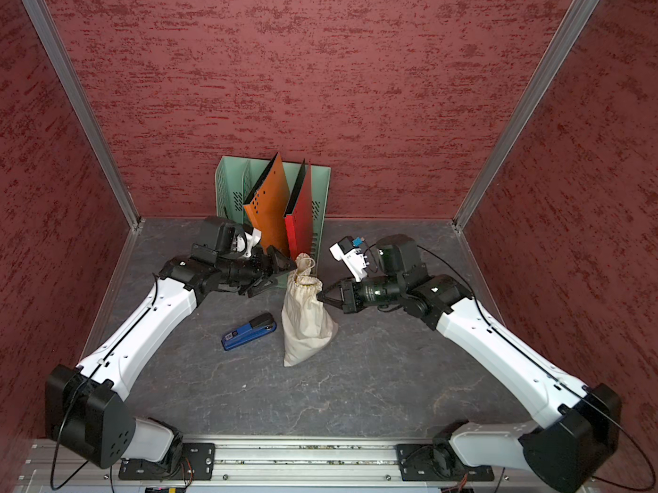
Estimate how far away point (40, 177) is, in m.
0.795
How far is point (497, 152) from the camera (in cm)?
102.7
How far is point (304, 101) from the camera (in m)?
0.921
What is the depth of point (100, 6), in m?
0.763
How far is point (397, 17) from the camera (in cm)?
77.3
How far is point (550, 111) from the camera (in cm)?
86.0
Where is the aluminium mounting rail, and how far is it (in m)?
(231, 461), 0.770 m
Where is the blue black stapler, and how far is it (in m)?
(263, 324), 0.940 m
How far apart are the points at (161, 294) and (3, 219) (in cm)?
43.1
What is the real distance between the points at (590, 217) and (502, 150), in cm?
35.8
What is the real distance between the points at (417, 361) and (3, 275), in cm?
98.0
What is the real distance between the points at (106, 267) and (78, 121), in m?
0.439
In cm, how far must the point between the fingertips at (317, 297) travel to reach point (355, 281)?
10.5
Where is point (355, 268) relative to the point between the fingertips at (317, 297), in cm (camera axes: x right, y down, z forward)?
6.9, -6.4, -5.7
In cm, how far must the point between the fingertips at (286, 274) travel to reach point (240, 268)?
13.5
